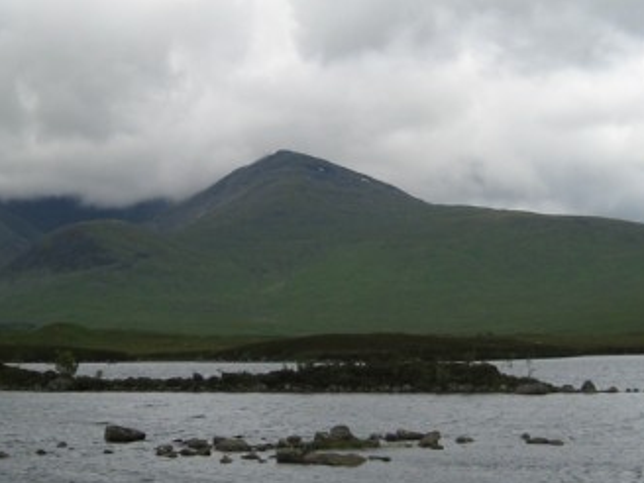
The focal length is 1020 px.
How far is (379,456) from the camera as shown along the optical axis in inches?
3178

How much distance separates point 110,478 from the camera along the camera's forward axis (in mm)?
68316

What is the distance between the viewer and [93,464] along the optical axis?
250ft

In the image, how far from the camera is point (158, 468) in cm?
7399

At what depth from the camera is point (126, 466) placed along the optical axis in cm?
7533

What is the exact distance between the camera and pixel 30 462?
76719mm
